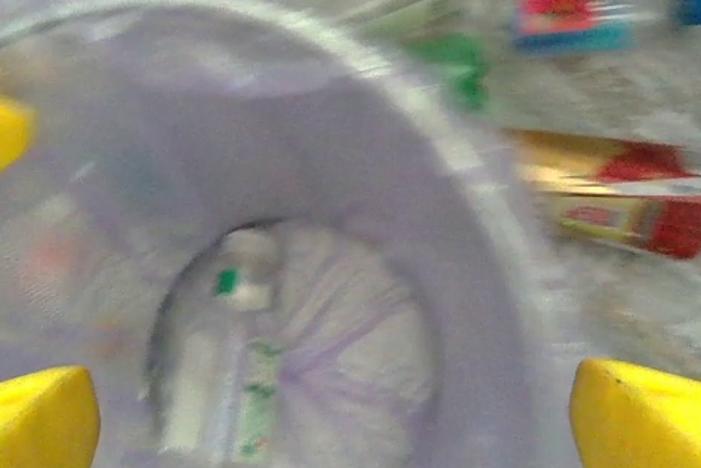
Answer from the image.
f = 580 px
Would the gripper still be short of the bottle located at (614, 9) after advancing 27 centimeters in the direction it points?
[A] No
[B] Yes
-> B
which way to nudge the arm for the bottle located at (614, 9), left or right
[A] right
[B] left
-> A
